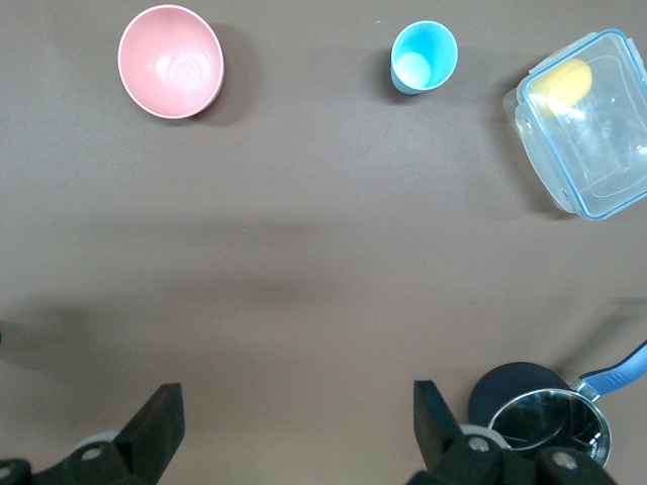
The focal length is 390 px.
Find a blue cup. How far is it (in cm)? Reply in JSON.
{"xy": [426, 47], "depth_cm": 49.9}
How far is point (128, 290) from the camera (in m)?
0.598
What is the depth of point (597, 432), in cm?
52.8
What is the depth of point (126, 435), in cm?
11.4
